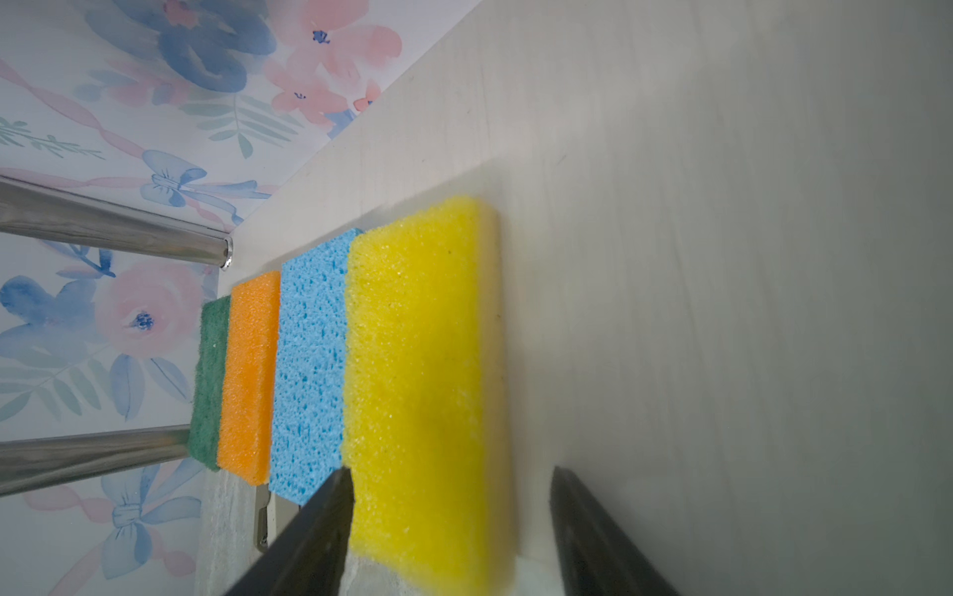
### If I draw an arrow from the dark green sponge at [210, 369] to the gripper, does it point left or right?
right

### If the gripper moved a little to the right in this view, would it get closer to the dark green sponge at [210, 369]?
no

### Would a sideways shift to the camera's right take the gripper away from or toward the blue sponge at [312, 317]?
away from

